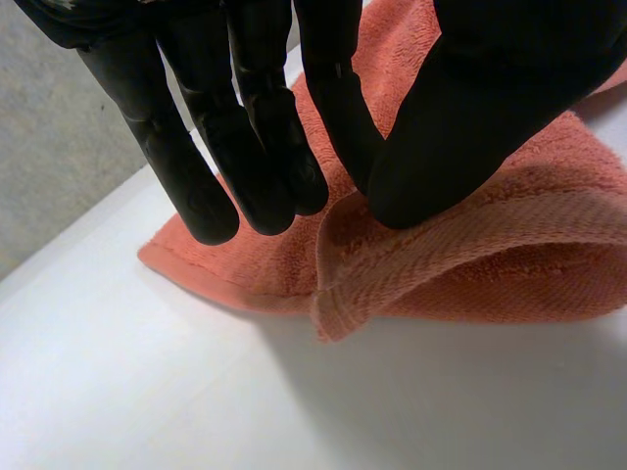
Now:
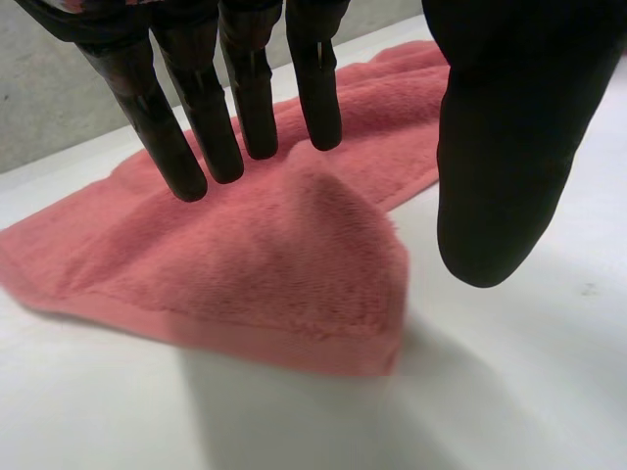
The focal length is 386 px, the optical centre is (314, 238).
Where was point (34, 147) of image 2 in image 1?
[138, 153]
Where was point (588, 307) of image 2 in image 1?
out of view
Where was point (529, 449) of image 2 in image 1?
out of view
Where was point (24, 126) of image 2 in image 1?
[125, 133]
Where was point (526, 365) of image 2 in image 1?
out of view
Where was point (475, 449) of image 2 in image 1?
out of view
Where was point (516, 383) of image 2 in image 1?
out of view
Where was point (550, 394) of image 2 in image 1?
out of view
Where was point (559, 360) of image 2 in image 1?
out of view
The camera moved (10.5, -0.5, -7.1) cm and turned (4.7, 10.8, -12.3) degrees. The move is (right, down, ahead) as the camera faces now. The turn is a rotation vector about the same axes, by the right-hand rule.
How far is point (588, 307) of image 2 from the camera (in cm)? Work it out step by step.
Same point in image 1: out of view, so can't triangulate
Estimated depth ≈ 17.1 cm
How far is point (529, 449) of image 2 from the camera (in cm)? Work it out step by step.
Same point in image 1: out of view, so can't triangulate
Estimated depth ≈ 13.1 cm
